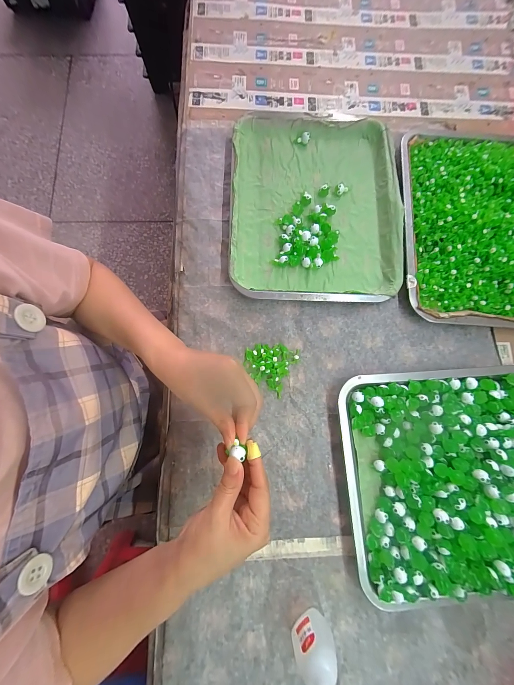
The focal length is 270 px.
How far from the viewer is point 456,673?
1.044 feet

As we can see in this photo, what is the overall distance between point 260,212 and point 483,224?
0.304 metres

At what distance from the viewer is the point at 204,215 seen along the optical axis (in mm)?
393

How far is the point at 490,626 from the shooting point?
0.330 m

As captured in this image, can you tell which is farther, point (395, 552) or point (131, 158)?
point (131, 158)

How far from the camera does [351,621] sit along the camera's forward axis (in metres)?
0.326

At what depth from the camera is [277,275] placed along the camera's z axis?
38.8cm

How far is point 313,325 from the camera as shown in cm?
38.2

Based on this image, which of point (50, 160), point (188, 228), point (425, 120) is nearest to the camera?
point (188, 228)

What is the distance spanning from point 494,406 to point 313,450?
0.237 m

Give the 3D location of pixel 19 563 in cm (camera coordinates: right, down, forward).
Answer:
(-17.7, 16.4, 20.0)

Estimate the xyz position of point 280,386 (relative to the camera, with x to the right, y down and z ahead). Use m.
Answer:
(0.031, 0.057, 0.364)

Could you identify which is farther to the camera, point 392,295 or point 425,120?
point 425,120

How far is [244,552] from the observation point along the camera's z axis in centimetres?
22.8

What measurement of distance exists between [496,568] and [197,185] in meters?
0.603

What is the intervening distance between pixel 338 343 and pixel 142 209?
1.190 metres

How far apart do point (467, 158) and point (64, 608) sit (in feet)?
2.450

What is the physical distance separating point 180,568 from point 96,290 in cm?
29.3

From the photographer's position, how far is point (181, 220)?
39.7cm

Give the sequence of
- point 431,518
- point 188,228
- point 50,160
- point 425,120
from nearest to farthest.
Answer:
point 431,518
point 188,228
point 425,120
point 50,160

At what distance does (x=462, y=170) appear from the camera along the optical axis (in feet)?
1.292

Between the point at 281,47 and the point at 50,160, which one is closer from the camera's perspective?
the point at 281,47

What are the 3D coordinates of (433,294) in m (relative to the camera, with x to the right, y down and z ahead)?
(0.246, -0.069, 0.379)
